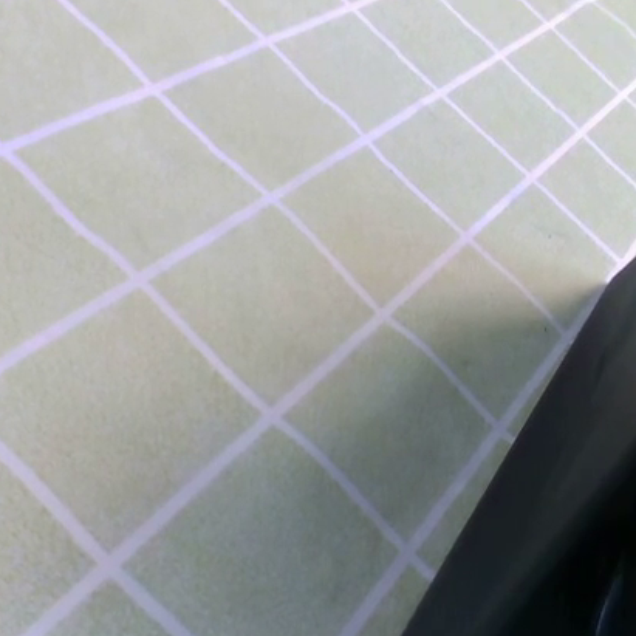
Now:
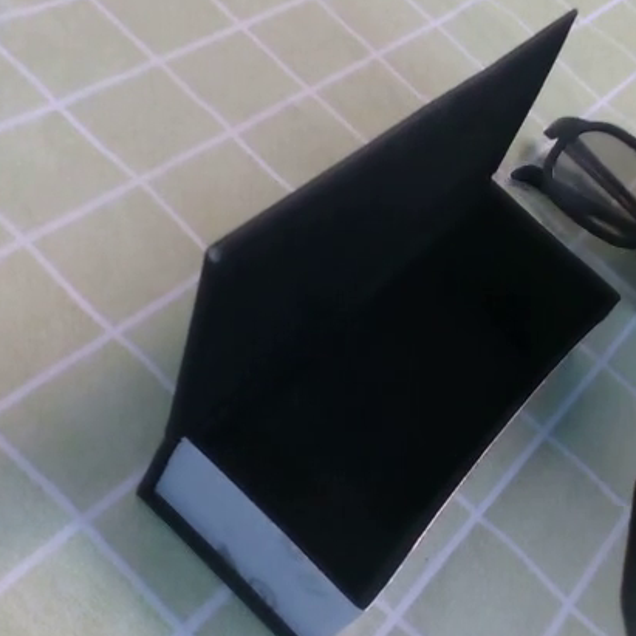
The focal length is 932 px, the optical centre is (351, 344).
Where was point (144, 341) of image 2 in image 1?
[312, 428]
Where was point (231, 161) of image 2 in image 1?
[372, 177]
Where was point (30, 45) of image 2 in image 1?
[109, 7]
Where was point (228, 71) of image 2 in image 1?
[348, 62]
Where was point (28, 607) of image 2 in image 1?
out of view
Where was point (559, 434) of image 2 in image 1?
out of view
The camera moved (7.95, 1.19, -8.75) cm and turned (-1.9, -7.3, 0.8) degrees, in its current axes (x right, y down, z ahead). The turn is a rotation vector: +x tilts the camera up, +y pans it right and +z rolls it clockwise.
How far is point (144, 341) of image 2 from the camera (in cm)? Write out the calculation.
Match in image 1: (312, 428)
Lens distortion: small
With the camera's turn undone = (312, 428) rotated by (1.9, 7.3, -0.8) degrees = (432, 397)
Shift in x = 432 - 144 = 288 px
Pixels from centre = 432 - 351 = 81 px
Depth = (focal length * move right - pixels from centre * move ahead) / shift = (932 * 7.95 - 81 * (-8.75)) / 288 = (7409.4 - (-708.75)) / 288 = 8118.15 / 288 = 28.2 cm
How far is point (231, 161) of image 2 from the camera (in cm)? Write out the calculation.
Match in image 1: (372, 177)
Lens distortion: small
With the camera's turn undone = (372, 177) rotated by (1.9, 7.3, -0.8) degrees = (490, 142)
Shift in x = 490 - 231 = 259 px
Pixels from centre = 490 - 351 = 139 px
Depth = (focal length * move right - pixels from centre * move ahead) / shift = (932 * 7.95 - 139 * (-8.75)) / 259 = (7409.4 - (-1216.25)) / 259 = 8625.65 / 259 = 33.3 cm
